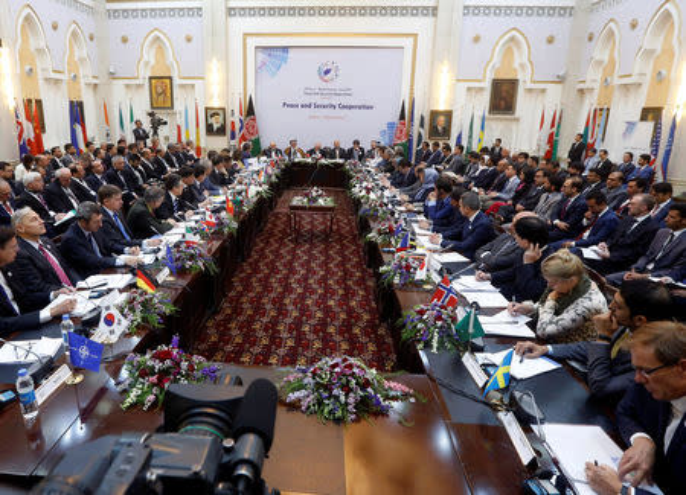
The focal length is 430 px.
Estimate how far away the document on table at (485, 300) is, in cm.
291.6
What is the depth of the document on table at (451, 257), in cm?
386.7
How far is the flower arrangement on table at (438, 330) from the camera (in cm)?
234.4
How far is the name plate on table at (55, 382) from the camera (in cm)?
175.3
